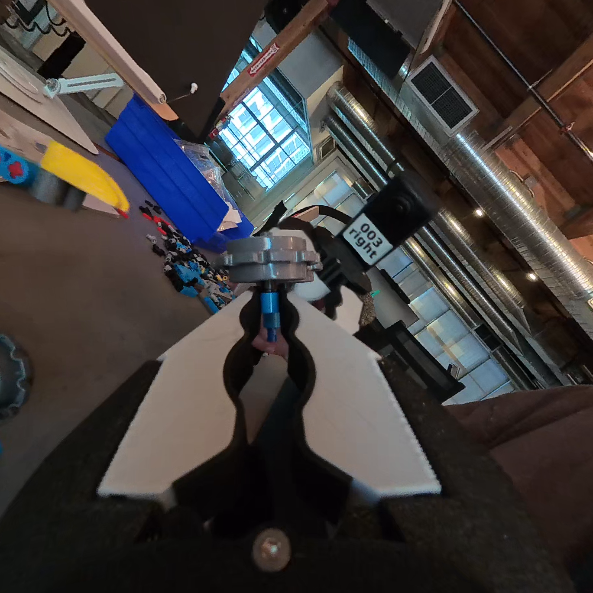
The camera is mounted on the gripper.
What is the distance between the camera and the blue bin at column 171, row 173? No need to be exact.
Estimated at 26 in.

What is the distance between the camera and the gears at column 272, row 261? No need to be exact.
Estimated at 5 in.

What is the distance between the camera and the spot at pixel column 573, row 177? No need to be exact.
Estimated at 148 in.

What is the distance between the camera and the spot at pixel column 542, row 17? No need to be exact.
Estimated at 119 in.

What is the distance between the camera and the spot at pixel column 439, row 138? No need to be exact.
Estimated at 144 in.

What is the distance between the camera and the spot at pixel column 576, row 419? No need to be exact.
Estimated at 13 in.

